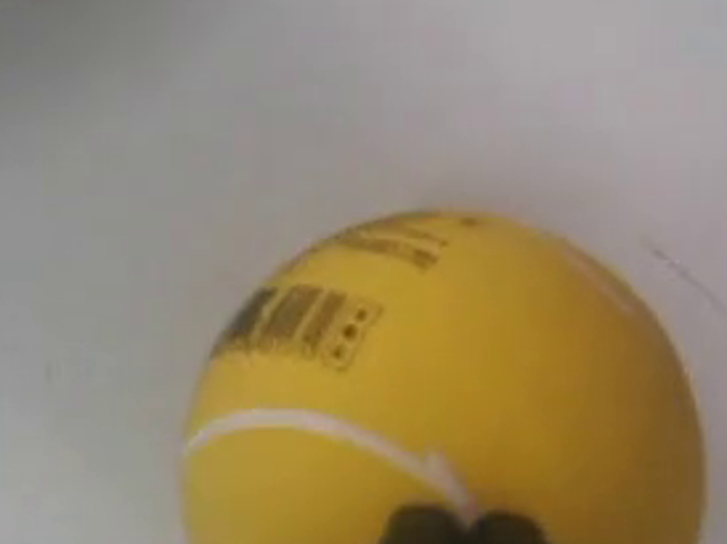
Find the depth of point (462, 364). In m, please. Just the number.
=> 0.129
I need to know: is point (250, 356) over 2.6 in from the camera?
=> Yes
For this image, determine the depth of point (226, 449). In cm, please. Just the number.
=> 13.6
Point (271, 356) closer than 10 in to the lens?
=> Yes
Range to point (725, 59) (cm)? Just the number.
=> 17.8
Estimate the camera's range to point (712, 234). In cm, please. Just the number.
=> 18.0
